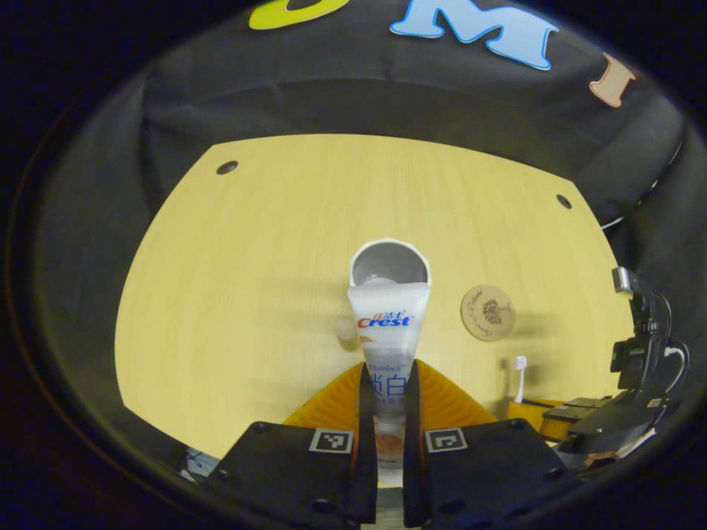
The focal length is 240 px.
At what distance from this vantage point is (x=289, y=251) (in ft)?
1.10

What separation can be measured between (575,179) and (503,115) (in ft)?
1.31

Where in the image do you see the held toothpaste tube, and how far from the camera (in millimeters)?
(388, 332), 124 millimeters

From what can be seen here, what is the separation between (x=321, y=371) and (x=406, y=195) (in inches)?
13.84

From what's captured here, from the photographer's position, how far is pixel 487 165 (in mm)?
476

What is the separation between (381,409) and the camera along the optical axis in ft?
0.36

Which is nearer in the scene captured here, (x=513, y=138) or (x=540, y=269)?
(x=540, y=269)

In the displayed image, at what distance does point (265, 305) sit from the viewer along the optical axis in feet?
0.96

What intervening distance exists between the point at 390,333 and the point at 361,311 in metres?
0.02

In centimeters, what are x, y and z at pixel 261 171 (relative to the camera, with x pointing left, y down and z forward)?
(20.6, -22.5, 44.3)

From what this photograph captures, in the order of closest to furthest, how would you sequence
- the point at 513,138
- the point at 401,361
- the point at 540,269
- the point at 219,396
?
1. the point at 401,361
2. the point at 219,396
3. the point at 540,269
4. the point at 513,138

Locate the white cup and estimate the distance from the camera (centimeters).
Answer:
(389,263), 26.2 centimeters

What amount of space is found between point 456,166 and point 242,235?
477mm

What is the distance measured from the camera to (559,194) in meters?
0.44

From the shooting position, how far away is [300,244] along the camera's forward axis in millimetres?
343

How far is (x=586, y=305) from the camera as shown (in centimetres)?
26.6

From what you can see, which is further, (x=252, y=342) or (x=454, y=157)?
(x=454, y=157)

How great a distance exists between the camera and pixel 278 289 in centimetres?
30.5

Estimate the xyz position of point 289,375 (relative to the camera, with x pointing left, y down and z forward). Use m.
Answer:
(0.082, 0.148, 0.246)
